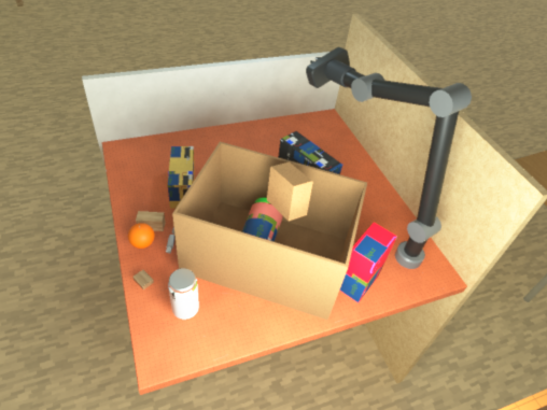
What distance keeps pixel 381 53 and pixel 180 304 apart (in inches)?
35.67

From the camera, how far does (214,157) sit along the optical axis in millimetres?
1070

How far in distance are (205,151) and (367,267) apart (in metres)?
0.68

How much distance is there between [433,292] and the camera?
1.11 meters

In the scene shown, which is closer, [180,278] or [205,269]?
[180,278]

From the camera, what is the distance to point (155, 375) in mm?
909

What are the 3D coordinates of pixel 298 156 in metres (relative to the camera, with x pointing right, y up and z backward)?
(0.065, 0.125, -1.116)

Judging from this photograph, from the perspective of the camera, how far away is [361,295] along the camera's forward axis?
1042mm

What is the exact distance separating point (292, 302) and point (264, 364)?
2.239 ft

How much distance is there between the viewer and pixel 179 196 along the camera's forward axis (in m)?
1.19

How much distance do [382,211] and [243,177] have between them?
1.426ft

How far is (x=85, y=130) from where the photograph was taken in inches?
93.81

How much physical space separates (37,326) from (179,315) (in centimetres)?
93.7

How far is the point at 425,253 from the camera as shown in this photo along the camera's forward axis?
3.911 ft

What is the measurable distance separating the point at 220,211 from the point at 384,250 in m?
0.48

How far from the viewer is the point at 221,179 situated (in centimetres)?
117.9

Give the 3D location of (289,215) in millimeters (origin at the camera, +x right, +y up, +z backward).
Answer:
(36, -25, -1010)

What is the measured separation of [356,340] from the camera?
5.565ft

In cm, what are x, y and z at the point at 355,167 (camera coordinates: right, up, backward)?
(26.8, 12.3, -140.7)
